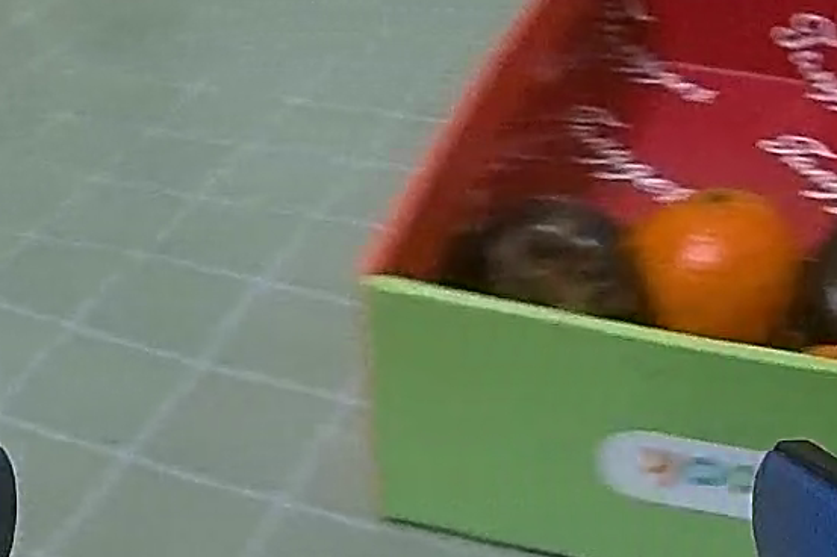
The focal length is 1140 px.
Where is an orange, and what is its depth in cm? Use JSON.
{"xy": [721, 262], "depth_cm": 23.3}
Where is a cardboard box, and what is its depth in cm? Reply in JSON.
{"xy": [796, 64], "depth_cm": 37.8}
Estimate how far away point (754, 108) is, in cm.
36.4
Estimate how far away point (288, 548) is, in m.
0.21
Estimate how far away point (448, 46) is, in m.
0.42
